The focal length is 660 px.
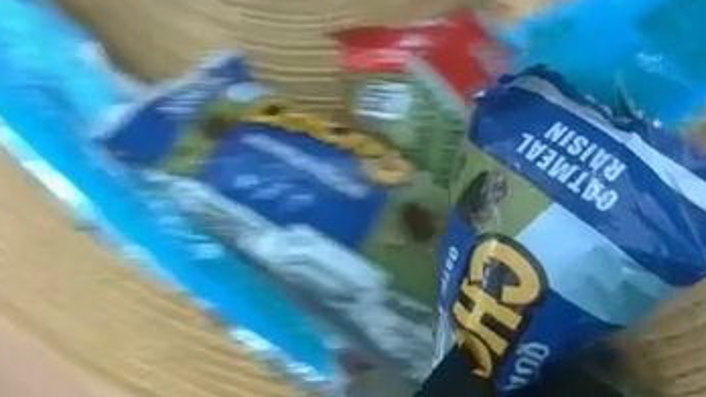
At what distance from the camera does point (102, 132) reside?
129 mm

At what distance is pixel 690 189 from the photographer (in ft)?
0.237

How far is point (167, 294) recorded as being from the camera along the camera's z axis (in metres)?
0.170

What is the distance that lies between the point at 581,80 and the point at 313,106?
0.173 ft

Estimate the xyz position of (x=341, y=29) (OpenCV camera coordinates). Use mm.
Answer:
(-2, -32, 127)

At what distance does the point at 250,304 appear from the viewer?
0.434 feet

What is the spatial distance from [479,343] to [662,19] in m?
0.052

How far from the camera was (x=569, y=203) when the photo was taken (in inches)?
3.02

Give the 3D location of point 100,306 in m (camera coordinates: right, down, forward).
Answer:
(-0.066, 0.029, 0.180)

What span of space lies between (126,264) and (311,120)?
0.249 ft

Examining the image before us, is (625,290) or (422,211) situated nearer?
(625,290)

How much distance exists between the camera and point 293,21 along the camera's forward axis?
131mm

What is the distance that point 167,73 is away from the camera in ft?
0.477

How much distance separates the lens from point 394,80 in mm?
115

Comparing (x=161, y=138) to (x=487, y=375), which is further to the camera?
(x=161, y=138)

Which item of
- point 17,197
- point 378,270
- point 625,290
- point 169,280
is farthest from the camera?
point 17,197

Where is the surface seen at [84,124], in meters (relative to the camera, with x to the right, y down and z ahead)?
(-0.051, -0.014, 0.133)

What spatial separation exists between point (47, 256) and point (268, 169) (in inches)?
3.58

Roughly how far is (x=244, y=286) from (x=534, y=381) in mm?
66

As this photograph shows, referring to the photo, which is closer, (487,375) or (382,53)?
(487,375)

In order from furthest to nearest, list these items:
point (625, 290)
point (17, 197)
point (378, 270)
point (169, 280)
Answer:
point (17, 197)
point (169, 280)
point (378, 270)
point (625, 290)

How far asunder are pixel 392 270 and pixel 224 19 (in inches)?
2.43

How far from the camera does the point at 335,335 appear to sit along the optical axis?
12.4 cm
